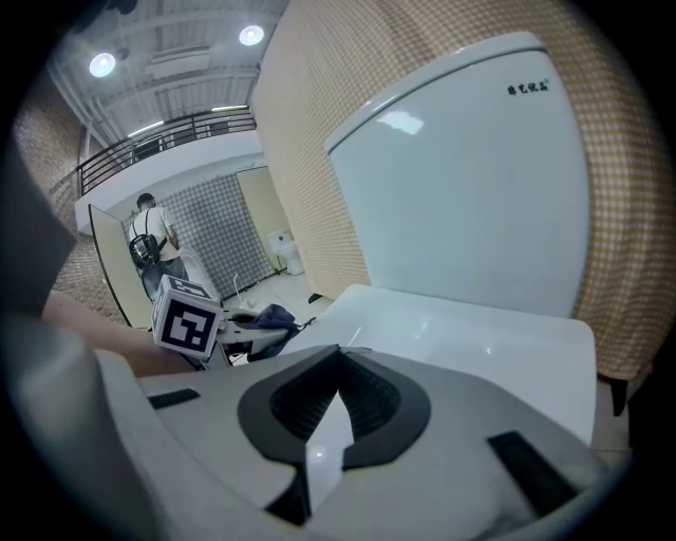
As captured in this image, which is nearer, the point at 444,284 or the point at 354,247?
the point at 444,284

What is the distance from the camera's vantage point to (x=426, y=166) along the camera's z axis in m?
0.153

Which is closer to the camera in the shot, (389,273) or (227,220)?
(389,273)

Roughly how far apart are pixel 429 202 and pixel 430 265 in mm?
87

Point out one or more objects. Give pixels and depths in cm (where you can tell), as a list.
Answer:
- cloth (271, 315): 26.1 cm
- cistern (466, 191): 13.3 cm
- lid (466, 339)
- person (154, 237)

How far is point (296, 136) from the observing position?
616 millimetres

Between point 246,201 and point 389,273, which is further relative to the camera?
point 246,201

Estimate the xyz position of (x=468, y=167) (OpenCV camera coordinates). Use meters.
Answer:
(0.132, -0.104, 0.120)

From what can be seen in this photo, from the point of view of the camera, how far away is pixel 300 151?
64.3cm

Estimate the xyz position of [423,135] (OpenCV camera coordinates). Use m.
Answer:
(0.094, -0.149, 0.135)

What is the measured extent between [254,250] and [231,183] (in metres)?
0.984

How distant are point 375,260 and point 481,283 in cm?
17.7

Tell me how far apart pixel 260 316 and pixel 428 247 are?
11.27 inches

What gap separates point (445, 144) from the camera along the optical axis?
12.4 cm

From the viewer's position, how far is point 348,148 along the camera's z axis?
0.215m

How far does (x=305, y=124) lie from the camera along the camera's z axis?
53.3 cm

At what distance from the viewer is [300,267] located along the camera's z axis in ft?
6.569

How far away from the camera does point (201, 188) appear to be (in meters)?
1.560
